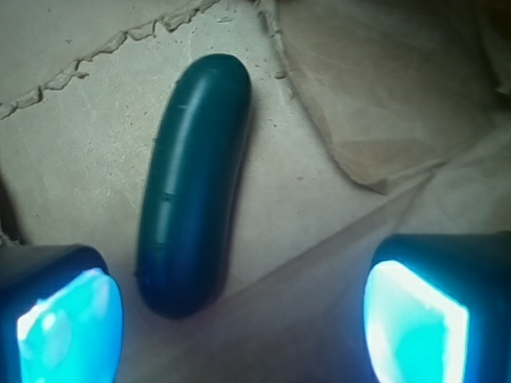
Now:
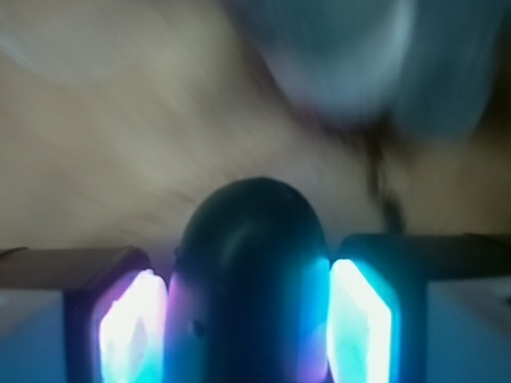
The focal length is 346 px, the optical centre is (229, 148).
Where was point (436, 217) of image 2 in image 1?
[312, 33]
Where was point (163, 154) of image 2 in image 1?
out of view
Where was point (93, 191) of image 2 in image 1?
[70, 22]
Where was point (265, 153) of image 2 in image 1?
out of view
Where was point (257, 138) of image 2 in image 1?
out of view
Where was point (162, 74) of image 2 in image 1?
out of view
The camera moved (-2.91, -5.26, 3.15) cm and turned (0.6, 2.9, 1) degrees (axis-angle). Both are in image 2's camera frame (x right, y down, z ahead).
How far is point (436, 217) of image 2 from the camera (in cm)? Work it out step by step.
Same point in image 1: (312, 33)
Lens distortion: too large to triangulate
Estimated depth ~ 8.0 cm
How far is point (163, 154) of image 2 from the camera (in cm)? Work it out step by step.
Same point in image 1: out of view, so can't triangulate
Estimated depth ~ 8.5 cm
